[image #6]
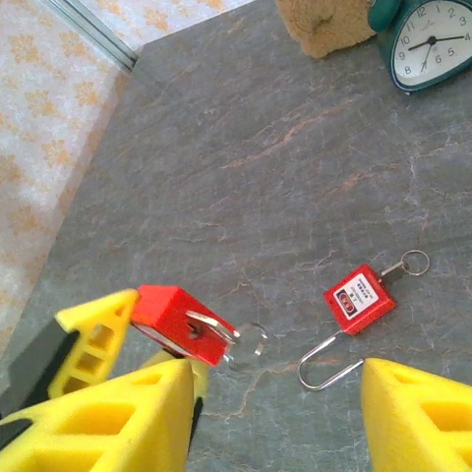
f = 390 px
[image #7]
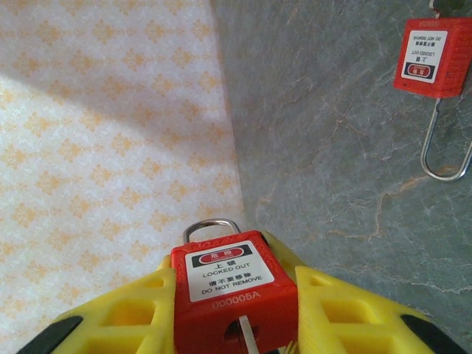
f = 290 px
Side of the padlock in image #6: right.
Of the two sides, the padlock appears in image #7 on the right.
